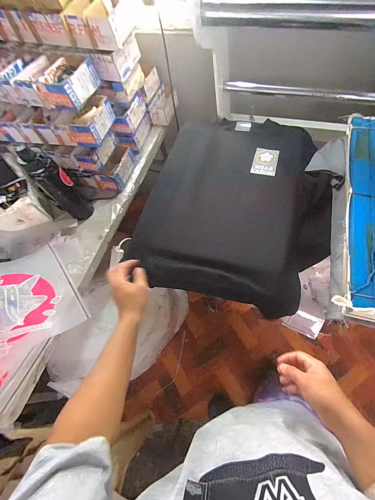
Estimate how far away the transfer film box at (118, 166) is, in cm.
89.5
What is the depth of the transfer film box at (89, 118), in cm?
75.3
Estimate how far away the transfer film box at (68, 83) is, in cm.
71.6
